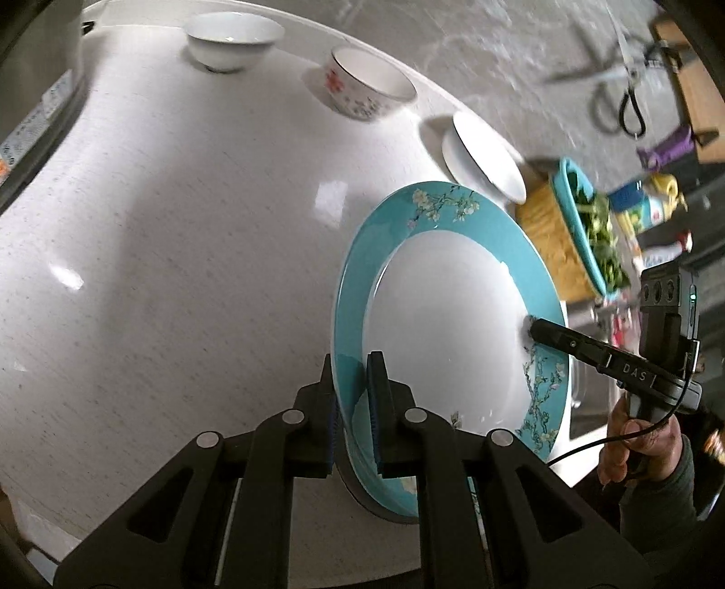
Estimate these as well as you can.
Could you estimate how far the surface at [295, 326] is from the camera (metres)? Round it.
0.22 m
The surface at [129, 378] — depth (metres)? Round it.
0.14 m
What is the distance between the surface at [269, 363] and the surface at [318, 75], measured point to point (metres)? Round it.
0.44 m
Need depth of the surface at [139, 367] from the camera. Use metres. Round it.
0.15 m
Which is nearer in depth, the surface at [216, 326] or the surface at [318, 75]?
The surface at [216, 326]
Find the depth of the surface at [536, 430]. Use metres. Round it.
0.18 m
